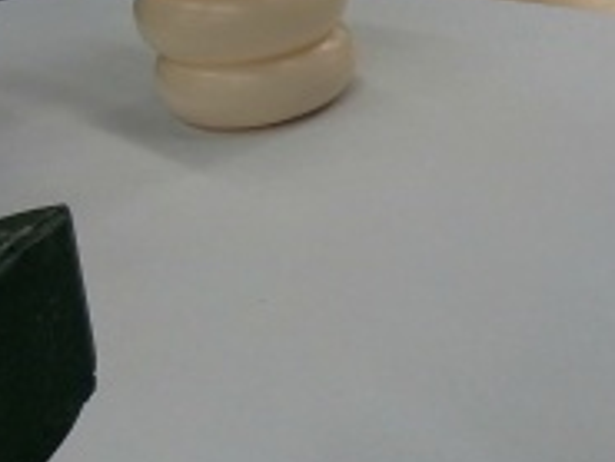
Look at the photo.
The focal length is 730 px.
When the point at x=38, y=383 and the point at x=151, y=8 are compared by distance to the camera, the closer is the point at x=38, y=383.
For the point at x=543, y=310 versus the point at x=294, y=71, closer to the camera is the point at x=543, y=310.
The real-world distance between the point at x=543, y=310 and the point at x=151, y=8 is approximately 0.23 m.
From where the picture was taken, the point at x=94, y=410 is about 0.21 m away.
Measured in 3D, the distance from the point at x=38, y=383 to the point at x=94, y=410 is 0.14 m.
